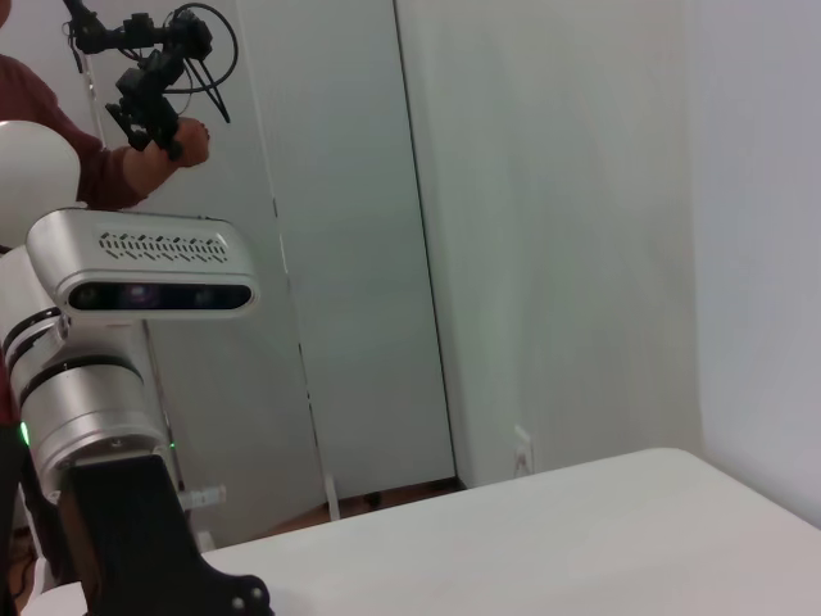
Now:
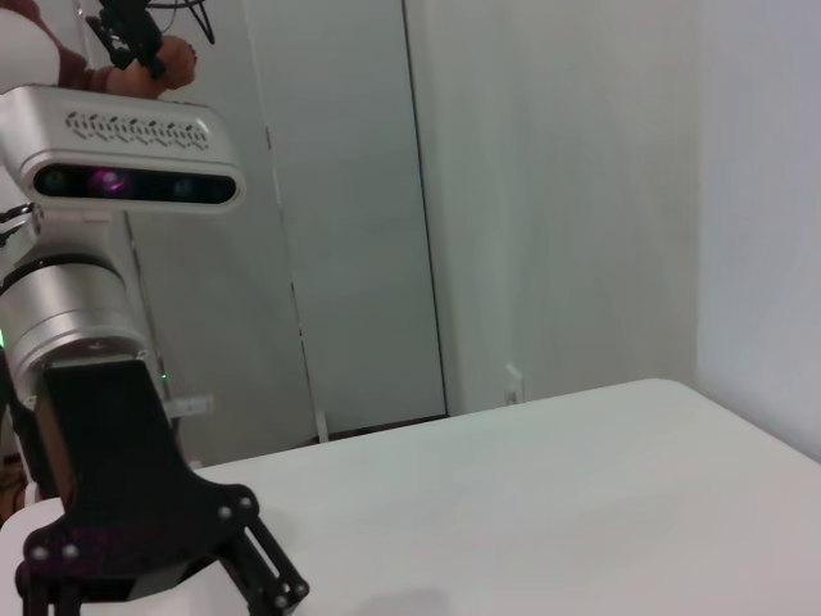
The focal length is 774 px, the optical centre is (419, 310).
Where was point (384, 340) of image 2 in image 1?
[391, 402]
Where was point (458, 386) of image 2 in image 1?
[467, 448]
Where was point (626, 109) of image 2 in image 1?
[623, 179]
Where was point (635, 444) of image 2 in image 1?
[644, 518]
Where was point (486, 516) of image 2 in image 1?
[497, 597]
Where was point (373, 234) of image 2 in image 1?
[379, 297]
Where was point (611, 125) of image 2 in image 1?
[608, 194]
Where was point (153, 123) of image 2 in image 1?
[177, 240]
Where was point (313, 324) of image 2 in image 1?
[321, 387]
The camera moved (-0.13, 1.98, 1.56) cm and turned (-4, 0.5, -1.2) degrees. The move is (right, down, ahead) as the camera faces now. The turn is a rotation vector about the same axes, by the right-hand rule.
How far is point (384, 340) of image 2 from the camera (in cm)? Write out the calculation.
Match in image 1: (391, 402)
Lens distortion: small
Without the rotation = (391, 402) rotated by (4, -0.5, 1.2) degrees = (383, 347)
Disparity in y = 347 - 340 = 7 px, too small to triangulate
Depth by eye ≈ 203.5 cm
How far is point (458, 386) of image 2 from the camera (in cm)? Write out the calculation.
Match in image 1: (467, 448)
Lens distortion: small
Without the rotation = (467, 448) rotated by (4, -0.5, 1.2) degrees = (457, 394)
Disparity in y = 394 - 386 = 8 px, too small to triangulate
Depth by eye ≈ 200.0 cm
